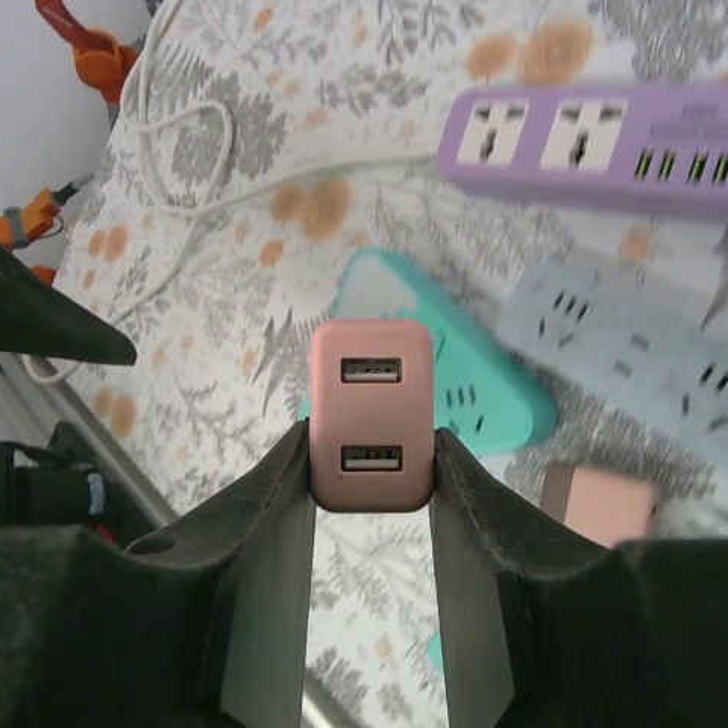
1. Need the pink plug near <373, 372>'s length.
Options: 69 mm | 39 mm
39 mm
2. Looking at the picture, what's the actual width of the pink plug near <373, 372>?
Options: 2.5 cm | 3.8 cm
2.5 cm
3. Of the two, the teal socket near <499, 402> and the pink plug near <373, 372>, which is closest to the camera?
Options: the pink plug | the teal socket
the pink plug
